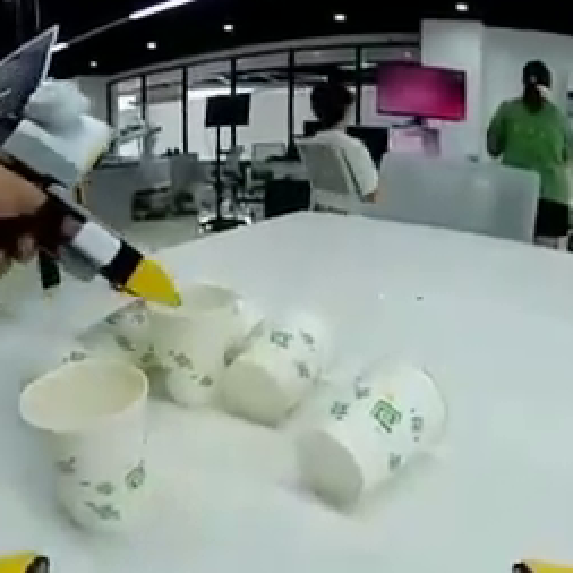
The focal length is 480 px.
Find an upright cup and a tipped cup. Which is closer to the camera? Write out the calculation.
Upright cup: at (87, 433), depth ≈ 20.9 cm
Tipped cup: at (370, 429), depth ≈ 26.3 cm
Depths: 20.9 < 26.3
Answer: upright cup
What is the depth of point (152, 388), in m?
0.410
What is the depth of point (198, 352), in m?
0.360
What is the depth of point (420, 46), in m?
4.524
